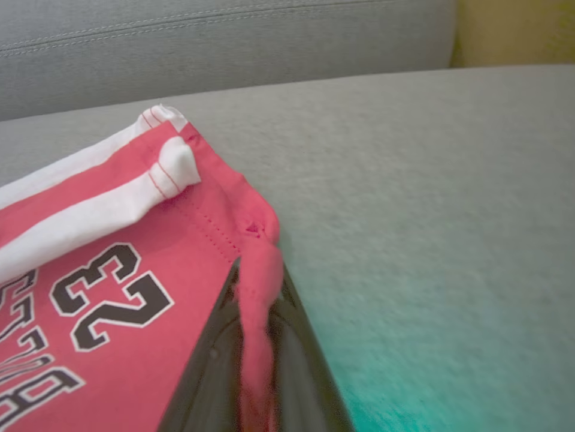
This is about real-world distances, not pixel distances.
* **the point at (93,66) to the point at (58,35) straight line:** 4 cm.
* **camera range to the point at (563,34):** 29 cm.
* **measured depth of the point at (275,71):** 31 cm.
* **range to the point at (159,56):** 29 cm.
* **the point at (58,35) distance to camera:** 26 cm.
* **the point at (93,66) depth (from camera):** 28 cm.
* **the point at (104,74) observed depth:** 29 cm.
